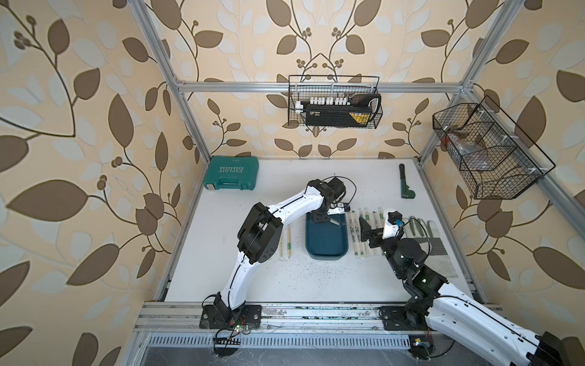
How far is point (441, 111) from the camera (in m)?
0.85
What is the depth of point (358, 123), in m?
0.88
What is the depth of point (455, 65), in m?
0.88
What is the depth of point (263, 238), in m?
0.54
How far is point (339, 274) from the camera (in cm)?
85.0
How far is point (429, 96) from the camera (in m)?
0.98
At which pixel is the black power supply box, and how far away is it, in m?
(317, 115), 0.850 m
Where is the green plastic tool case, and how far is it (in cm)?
(240, 173), 111.0 cm
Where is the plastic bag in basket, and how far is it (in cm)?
(464, 146), 74.6 cm
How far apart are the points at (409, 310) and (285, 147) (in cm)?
87.6
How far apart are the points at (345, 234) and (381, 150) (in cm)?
57.0
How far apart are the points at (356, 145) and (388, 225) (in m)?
0.63
